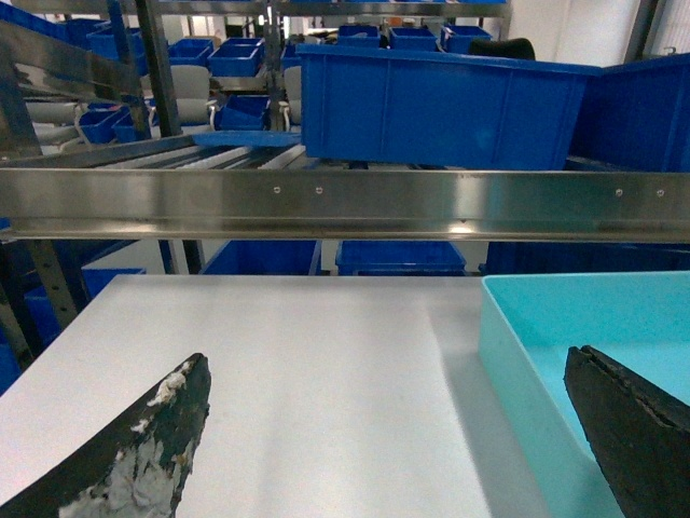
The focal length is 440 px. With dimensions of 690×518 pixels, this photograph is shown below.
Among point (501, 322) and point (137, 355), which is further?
point (137, 355)

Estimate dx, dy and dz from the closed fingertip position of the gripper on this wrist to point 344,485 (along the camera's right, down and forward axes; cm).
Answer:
(-1.8, 16.4, 27.4)

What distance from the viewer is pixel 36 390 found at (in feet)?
1.560

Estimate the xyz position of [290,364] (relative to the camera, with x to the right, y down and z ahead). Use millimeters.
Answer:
(-77, 112, 512)

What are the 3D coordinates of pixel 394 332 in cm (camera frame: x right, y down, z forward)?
(4.9, 8.3, 56.2)

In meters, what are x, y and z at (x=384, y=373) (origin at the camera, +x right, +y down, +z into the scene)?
(0.032, 0.120, 0.496)

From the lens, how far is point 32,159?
0.565 m

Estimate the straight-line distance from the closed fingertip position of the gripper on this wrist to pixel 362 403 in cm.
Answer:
37.7

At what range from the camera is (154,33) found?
48.18 inches

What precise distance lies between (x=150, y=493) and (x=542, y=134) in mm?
758

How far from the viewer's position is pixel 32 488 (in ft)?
0.206

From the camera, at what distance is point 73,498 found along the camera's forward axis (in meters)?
0.061

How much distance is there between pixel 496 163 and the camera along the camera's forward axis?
2.342 feet

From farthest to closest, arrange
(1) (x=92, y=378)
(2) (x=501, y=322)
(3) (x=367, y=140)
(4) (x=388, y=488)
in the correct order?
1. (3) (x=367, y=140)
2. (1) (x=92, y=378)
3. (2) (x=501, y=322)
4. (4) (x=388, y=488)

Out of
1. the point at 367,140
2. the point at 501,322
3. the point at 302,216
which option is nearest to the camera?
the point at 501,322

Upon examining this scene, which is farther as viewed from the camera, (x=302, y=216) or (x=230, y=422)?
(x=302, y=216)

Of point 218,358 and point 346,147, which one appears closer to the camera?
point 218,358

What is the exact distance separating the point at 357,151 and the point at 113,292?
0.456m

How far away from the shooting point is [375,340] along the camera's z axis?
1.801 feet

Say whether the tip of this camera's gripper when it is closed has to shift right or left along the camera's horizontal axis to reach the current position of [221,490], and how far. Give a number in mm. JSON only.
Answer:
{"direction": "left", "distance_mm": 123}

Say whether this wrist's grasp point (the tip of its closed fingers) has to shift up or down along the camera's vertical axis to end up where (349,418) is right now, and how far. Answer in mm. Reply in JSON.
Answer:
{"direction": "down", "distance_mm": 129}

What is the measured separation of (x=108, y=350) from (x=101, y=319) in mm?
93

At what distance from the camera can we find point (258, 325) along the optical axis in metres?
0.583

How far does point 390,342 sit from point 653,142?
1.591 ft

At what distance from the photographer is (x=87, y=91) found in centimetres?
116.1

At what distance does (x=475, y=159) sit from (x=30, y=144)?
68.2 centimetres

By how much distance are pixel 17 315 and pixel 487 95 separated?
793mm
